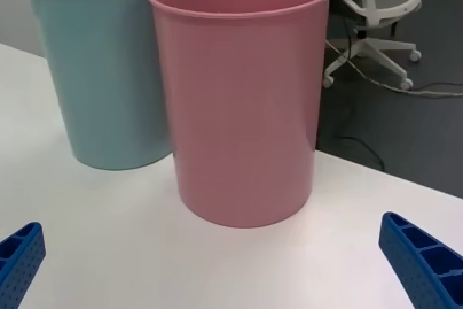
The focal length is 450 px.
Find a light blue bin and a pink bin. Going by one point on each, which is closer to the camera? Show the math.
Light blue bin: pixel (99, 59), depth ≈ 46.4 cm
Pink bin: pixel (243, 87), depth ≈ 36.4 cm
Depths: 36.4 < 46.4
Answer: pink bin
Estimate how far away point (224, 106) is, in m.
0.377
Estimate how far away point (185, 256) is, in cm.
41.8
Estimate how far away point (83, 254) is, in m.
0.426
